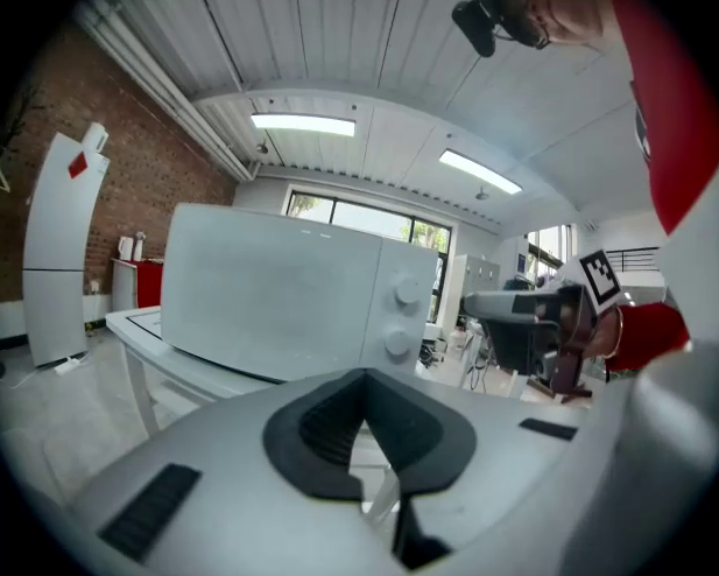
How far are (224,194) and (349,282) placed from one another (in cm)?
372.1

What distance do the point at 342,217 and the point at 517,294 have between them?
11.502 feet

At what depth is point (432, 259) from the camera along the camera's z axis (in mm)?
261

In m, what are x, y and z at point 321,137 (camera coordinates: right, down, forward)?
(-0.546, -2.117, 1.983)

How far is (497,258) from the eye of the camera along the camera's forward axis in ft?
11.274

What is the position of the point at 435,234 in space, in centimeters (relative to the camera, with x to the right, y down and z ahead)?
(162.1, -113.8, 349.9)

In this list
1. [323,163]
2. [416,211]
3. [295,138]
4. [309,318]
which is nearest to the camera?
[309,318]

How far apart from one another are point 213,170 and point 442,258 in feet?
15.096

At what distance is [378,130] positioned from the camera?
1731 millimetres

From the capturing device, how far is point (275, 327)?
244mm

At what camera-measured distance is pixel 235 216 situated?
226 millimetres

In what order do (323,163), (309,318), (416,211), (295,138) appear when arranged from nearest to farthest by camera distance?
(309,318) → (295,138) → (323,163) → (416,211)

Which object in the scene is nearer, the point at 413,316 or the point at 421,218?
the point at 413,316

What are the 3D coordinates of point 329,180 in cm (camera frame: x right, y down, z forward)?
(-55.9, -197.5, 289.5)

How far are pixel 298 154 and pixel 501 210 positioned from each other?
388.2 cm

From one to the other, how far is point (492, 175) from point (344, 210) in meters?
2.571

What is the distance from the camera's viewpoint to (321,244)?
24.6cm

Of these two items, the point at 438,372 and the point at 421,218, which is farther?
the point at 421,218

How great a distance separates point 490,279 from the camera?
293.3 cm

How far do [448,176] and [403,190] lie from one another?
2.990 feet

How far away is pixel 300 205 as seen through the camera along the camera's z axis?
323.5 centimetres

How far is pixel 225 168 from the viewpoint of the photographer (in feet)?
7.444
